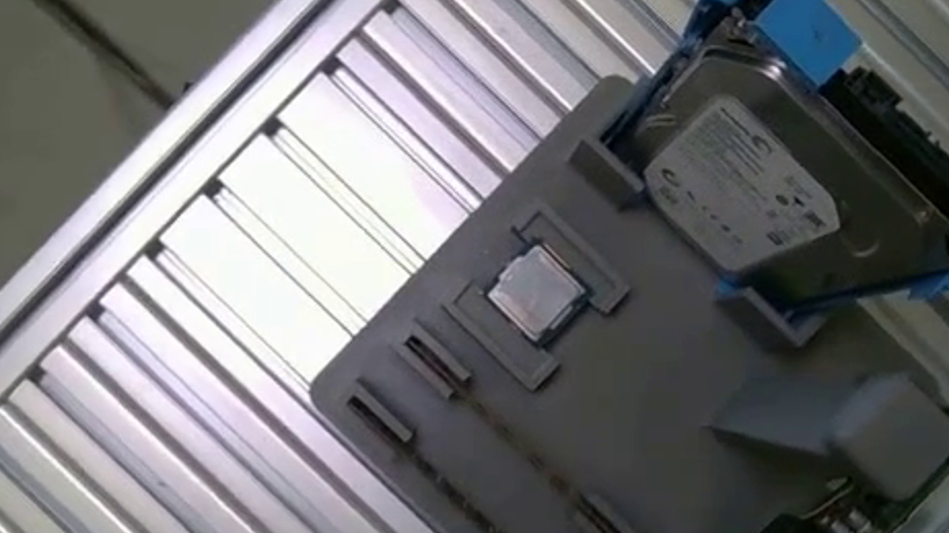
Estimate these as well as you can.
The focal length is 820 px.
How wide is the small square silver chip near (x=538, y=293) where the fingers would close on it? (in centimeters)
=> 3.5 centimeters
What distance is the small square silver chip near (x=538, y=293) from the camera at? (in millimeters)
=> 358 millimeters
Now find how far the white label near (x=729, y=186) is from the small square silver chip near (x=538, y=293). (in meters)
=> 0.096 meters
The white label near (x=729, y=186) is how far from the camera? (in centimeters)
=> 29.4 centimeters
